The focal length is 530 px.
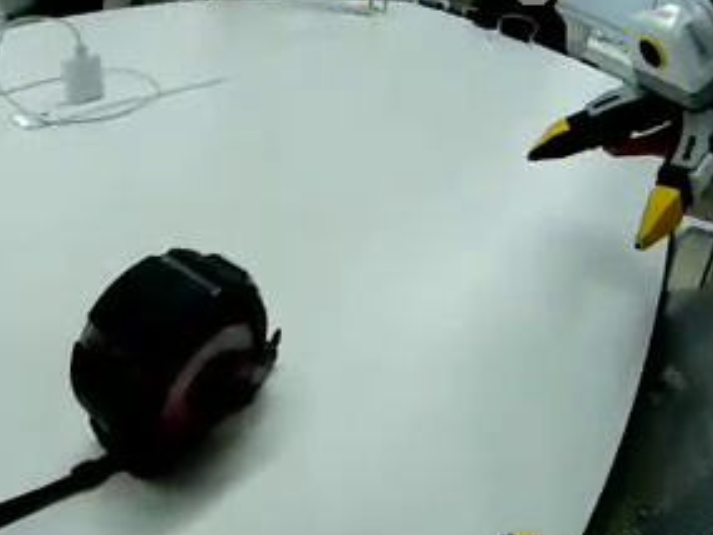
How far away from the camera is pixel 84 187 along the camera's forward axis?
0.397m

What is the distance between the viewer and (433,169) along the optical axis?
557 millimetres

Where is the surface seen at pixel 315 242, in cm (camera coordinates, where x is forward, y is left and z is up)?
(39.3, 3.1, 1.8)

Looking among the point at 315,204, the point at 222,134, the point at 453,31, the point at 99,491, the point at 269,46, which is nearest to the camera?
the point at 99,491

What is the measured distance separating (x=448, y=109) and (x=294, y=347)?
0.575 meters

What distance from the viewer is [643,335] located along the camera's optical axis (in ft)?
1.284

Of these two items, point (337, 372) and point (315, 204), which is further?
point (315, 204)

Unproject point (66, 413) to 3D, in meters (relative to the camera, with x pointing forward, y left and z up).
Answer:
(0.225, 0.140, -0.072)

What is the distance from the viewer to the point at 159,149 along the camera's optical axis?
0.477m

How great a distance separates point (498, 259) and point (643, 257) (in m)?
0.205

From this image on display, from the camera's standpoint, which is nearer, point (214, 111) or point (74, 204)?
point (74, 204)

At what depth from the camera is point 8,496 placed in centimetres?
17.8

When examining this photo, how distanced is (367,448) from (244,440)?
0.062 metres

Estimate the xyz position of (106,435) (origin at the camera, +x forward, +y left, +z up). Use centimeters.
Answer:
(19.6, 10.2, -7.1)

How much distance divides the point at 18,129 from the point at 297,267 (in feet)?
1.196

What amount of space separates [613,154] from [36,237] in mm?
452

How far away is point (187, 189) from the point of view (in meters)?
0.422

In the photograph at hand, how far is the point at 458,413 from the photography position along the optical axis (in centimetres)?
28.8

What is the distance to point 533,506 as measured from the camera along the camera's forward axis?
0.814 feet

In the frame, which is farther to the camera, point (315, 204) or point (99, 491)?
point (315, 204)

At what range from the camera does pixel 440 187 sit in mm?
522

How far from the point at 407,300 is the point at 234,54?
63.3 cm

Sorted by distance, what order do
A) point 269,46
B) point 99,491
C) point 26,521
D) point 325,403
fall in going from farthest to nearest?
point 269,46 → point 325,403 → point 99,491 → point 26,521
